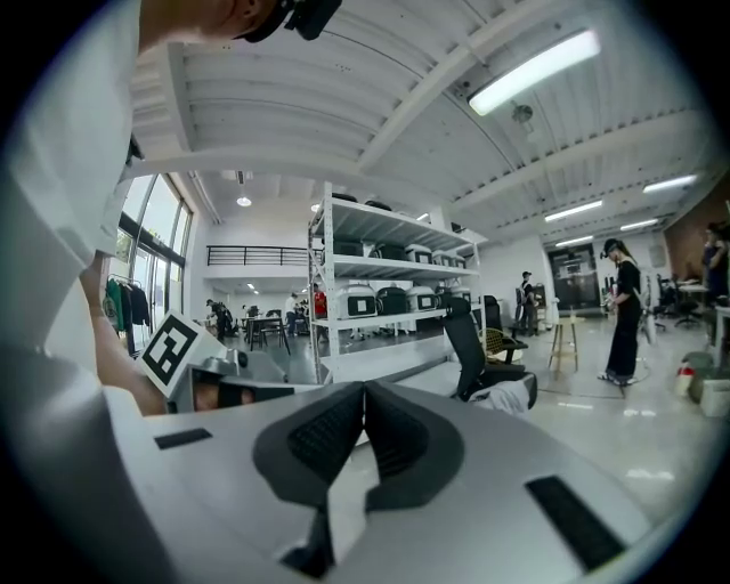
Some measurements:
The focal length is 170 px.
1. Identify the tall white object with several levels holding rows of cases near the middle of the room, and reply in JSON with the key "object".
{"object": "shelving unit"}
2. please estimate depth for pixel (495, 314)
2.3 metres
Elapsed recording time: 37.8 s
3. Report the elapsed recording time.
37.8 s
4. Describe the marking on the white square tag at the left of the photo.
Black-and-white blocky square pattern
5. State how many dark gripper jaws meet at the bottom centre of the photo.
There are two dark gripper jaws.
